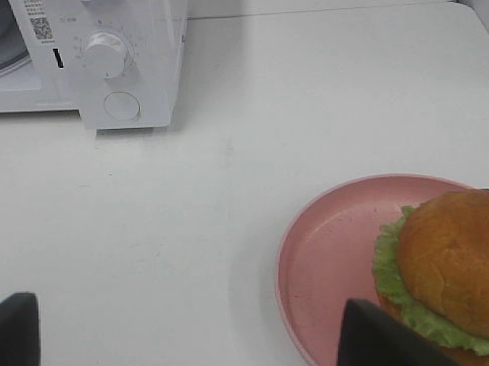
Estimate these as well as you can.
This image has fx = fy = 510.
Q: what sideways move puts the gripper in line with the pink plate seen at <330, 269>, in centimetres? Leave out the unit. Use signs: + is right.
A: 11.1
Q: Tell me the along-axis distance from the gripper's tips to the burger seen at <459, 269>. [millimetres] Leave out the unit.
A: 154
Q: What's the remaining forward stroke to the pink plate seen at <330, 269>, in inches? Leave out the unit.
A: 9.7
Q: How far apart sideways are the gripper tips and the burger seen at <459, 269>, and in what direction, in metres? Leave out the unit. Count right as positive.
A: 0.155
